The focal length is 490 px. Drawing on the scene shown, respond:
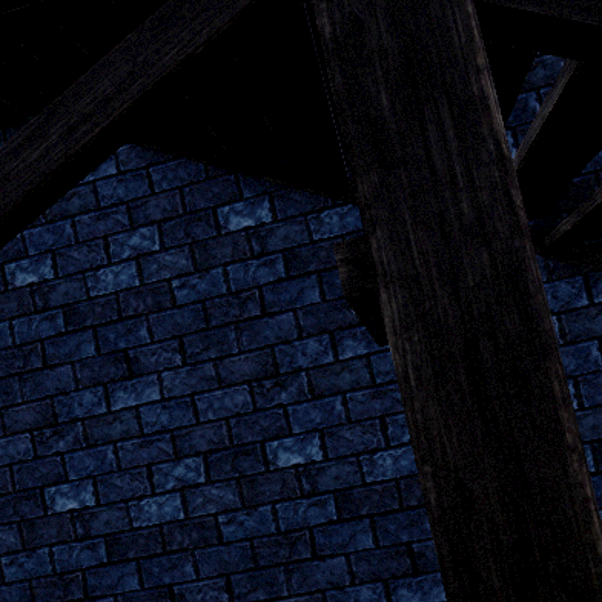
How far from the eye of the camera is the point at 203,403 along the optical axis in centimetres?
307

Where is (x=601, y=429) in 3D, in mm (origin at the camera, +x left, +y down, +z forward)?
(-1699, 727, 2589)

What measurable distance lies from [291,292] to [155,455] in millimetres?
1332

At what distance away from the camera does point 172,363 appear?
3.15 m

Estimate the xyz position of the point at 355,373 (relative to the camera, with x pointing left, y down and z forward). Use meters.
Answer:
(-0.34, 0.45, 2.91)

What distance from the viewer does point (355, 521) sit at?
2777 mm

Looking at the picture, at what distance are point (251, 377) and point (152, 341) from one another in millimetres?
683

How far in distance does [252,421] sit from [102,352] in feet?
3.58

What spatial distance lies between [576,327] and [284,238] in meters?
1.80

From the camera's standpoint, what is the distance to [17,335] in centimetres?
339

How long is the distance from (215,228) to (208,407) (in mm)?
1132

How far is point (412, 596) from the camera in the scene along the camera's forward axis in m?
2.65

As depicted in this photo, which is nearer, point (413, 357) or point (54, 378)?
point (413, 357)

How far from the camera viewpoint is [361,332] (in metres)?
2.94

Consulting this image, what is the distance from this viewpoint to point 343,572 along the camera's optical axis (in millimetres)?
2746

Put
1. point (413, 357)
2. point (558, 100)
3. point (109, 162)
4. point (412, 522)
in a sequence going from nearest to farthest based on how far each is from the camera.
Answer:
1. point (413, 357)
2. point (558, 100)
3. point (412, 522)
4. point (109, 162)

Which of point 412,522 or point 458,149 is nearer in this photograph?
point 458,149

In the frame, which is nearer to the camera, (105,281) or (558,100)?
(558,100)

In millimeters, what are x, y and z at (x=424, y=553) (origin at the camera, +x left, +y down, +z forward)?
(-725, 1478, 2671)

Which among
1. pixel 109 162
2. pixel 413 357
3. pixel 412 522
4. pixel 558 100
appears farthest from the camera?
pixel 109 162

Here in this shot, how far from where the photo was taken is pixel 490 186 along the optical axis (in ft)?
3.28

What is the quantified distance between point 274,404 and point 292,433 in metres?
0.21

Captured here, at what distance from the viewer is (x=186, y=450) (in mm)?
3046
